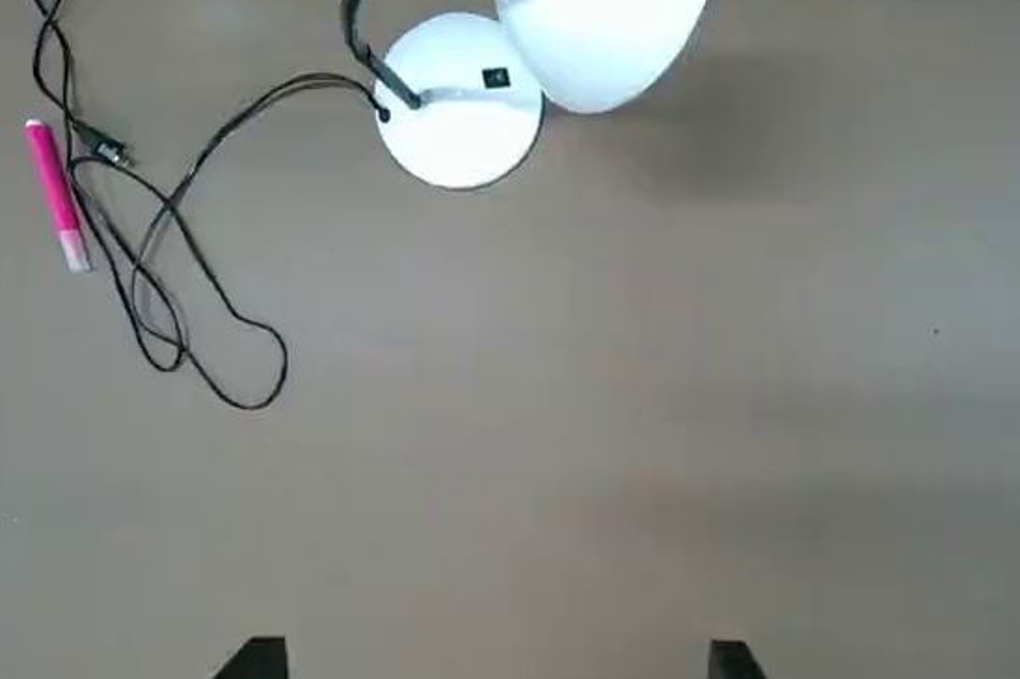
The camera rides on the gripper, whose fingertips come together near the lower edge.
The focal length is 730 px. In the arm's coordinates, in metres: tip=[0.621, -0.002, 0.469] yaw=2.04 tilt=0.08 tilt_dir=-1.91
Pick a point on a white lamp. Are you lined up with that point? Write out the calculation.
White lamp: pixel (589, 30)
Spot straight below the gripper: (570, 438)
Gap right in the image: about 0.017 m
Gap up in the image: about 0.209 m
Image right, in the arm's axes = (cos(yaw), sin(yaw)) = (cos(2.04), sin(2.04)) = (-0.452, 0.892)
Image up, in the arm's axes = (-sin(yaw), cos(yaw)) = (-0.892, -0.452)
Move = gap right * image right + gap up * image up = 0.017 * (-0.452, 0.892) + 0.209 * (-0.892, -0.452) = (-0.194, -0.079) m
Target = tip + move = (0.621, -0.002) + (-0.194, -0.079) = (0.427, -0.081) m
Length of the move = sqrt((-0.194)^2 + (-0.079)^2) = 0.209 m
Lined up (within 0.02 m)? 0.209 >= 0.02, so no
